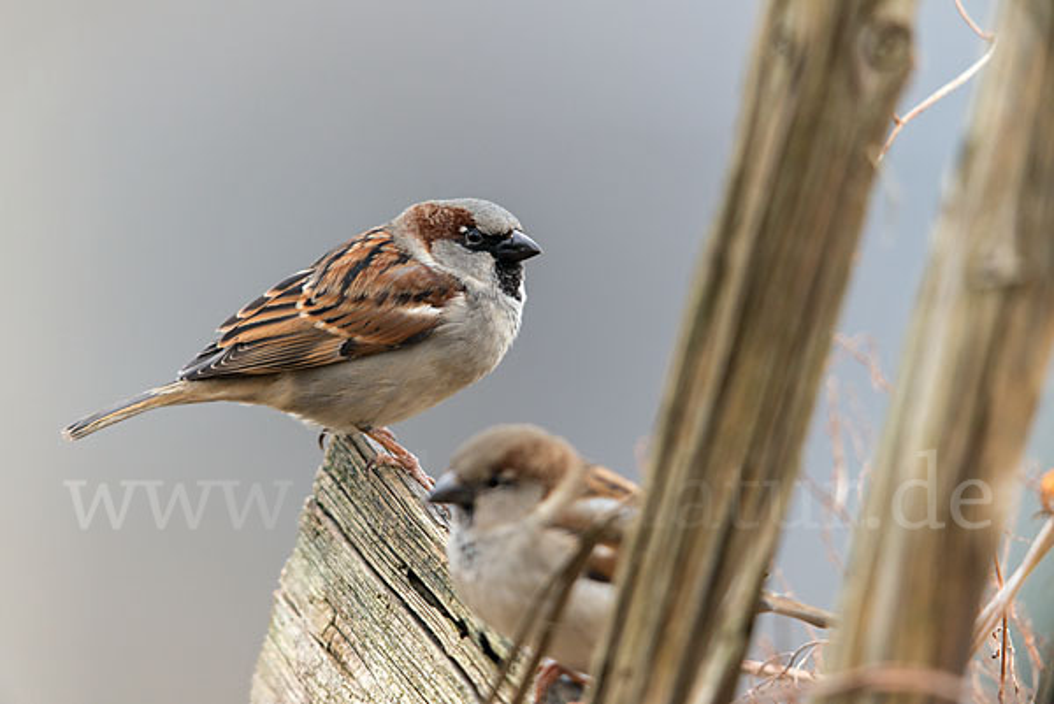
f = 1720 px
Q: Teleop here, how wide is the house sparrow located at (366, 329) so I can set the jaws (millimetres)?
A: My estimate is 72 millimetres.
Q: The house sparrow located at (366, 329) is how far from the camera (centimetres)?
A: Estimated at 48.9 centimetres.
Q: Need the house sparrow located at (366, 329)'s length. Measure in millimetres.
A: I'd put the house sparrow located at (366, 329) at 145 millimetres.
